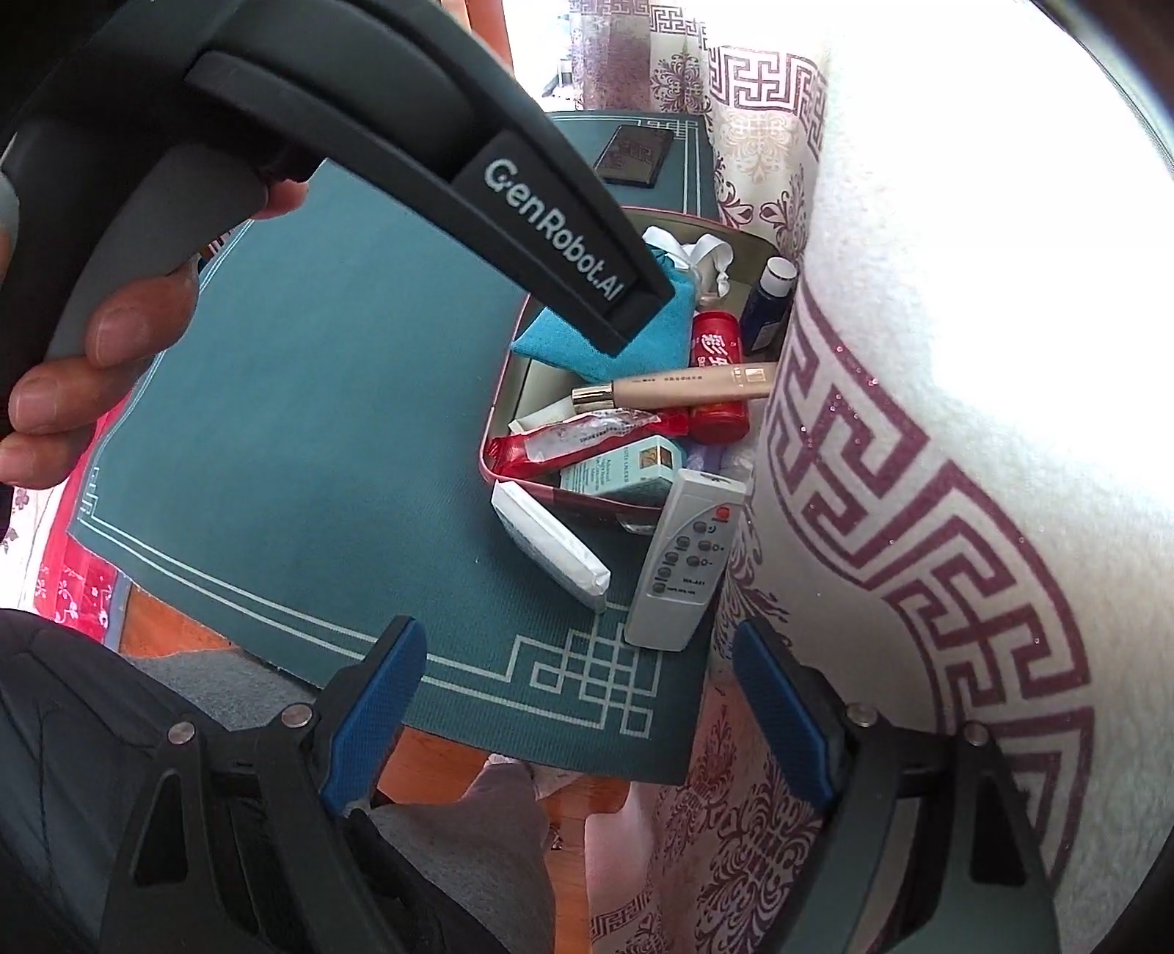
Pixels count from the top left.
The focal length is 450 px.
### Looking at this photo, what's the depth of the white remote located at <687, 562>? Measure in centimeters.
About 24.4 centimetres.

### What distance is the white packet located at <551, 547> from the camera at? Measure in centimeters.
About 23.1 centimetres.

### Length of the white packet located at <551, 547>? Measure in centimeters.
About 8.3 centimetres.

